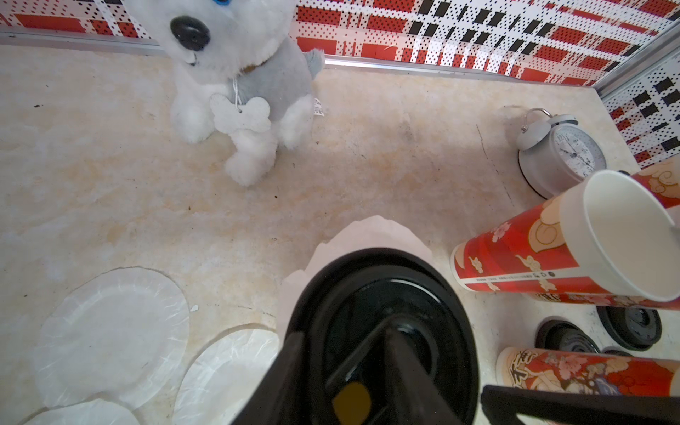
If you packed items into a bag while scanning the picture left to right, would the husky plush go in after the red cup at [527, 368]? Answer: no
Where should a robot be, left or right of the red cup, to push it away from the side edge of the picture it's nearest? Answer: right
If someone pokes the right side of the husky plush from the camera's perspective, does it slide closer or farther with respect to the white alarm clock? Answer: farther
